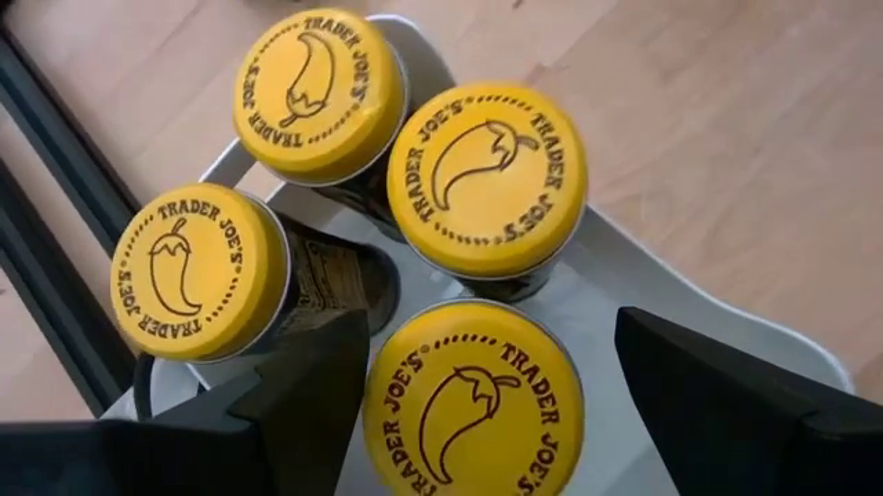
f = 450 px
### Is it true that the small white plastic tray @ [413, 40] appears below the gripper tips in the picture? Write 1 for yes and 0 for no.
0

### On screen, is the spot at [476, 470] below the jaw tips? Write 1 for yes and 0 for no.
1

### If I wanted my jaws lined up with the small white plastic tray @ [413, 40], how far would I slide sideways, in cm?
left: 2.1

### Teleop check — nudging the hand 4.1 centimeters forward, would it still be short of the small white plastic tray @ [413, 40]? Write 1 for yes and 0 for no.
1

